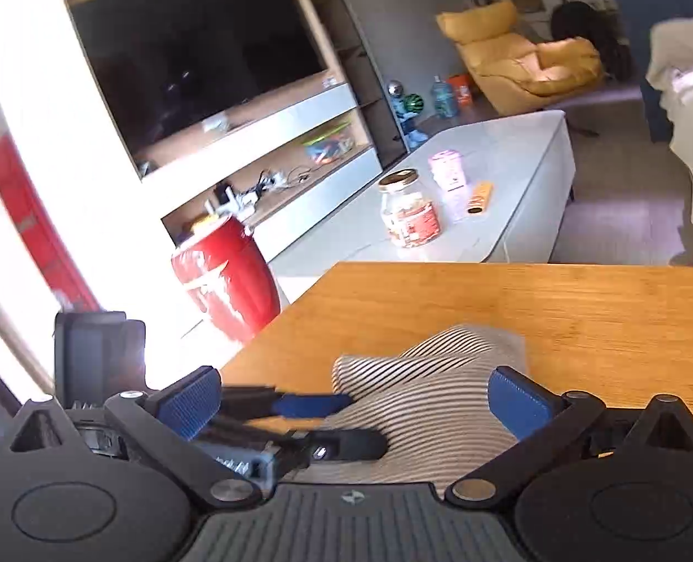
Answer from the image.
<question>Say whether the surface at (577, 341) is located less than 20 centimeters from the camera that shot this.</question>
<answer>No.</answer>
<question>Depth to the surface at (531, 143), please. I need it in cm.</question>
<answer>~111.3 centimeters.</answer>
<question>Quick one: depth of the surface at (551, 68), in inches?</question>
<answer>~72.0 inches.</answer>
